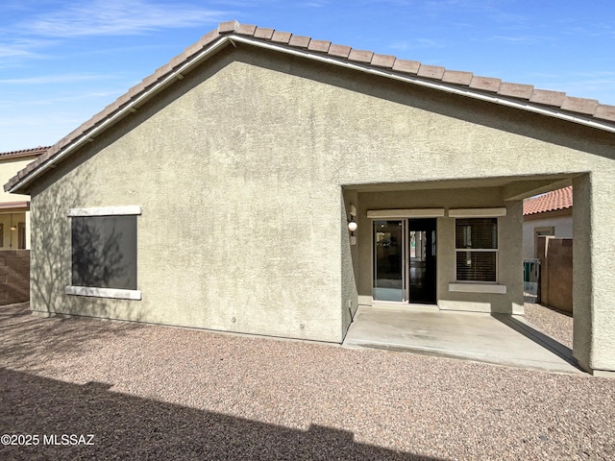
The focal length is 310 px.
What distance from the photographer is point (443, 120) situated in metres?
5.99

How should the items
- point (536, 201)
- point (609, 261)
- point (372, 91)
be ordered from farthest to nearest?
point (536, 201), point (372, 91), point (609, 261)

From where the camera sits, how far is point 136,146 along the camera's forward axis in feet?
27.6

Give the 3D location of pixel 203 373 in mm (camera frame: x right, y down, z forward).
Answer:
(-1824, 2496, 5398)

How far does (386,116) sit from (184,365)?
20.5 ft

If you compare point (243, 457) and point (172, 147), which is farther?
point (172, 147)

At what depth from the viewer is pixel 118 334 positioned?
7.60 metres

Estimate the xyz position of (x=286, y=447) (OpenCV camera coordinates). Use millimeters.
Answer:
(-235, 2467, 3514)

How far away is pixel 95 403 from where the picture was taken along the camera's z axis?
177 inches

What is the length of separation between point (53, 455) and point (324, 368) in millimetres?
3783

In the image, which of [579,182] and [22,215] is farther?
[22,215]

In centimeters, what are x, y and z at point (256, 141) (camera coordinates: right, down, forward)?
(-121, -208, 724)

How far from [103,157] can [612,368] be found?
12292 millimetres

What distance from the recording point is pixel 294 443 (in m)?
3.58

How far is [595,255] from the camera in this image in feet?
16.9

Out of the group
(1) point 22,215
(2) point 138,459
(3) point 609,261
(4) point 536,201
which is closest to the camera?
(2) point 138,459

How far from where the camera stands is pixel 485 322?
8.27 m

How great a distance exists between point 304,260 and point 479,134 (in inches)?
168

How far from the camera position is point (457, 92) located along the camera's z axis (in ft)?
18.6

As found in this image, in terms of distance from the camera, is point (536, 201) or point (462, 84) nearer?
point (462, 84)

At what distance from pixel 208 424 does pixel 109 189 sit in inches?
294

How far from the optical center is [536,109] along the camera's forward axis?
5.26m

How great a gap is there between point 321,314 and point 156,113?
6.74 metres
